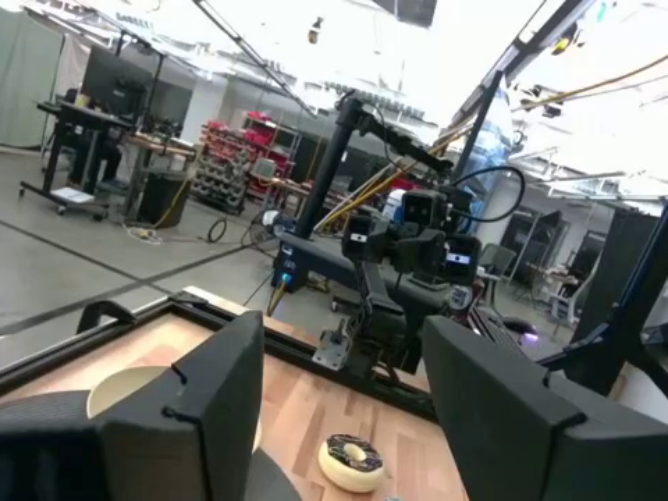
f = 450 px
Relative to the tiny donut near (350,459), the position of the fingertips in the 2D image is higher.
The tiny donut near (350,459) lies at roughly 46.0 cm from the camera.
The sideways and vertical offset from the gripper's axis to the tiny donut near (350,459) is 3.1 cm to the right and 29.9 cm down.
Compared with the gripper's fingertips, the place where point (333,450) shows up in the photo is lower.
